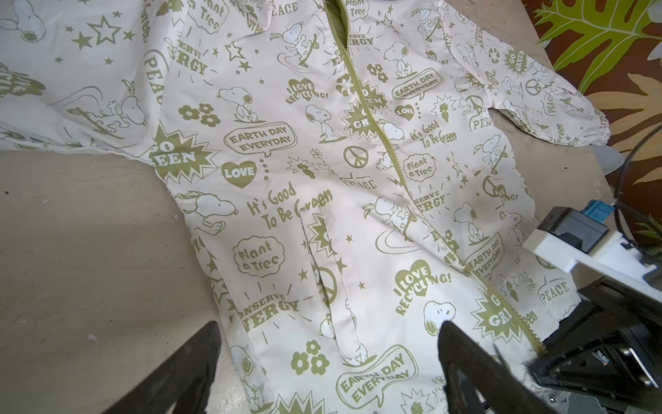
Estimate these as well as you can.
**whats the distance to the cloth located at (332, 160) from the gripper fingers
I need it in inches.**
7.6

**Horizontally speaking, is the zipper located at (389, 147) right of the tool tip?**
yes

